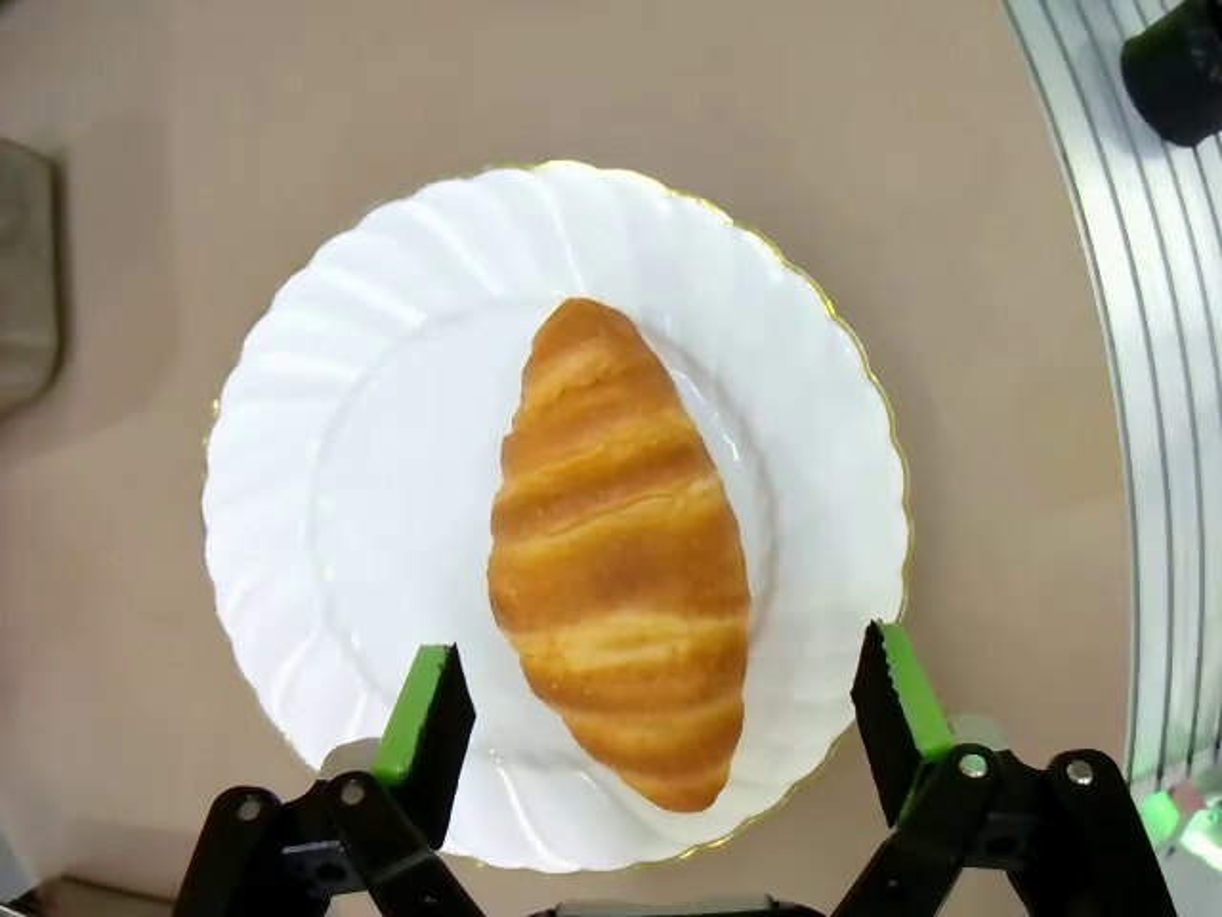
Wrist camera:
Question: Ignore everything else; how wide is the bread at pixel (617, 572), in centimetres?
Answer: 6.4 centimetres.

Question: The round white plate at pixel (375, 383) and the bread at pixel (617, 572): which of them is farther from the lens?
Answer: The round white plate.

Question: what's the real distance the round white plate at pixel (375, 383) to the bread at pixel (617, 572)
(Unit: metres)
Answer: 0.100 metres.

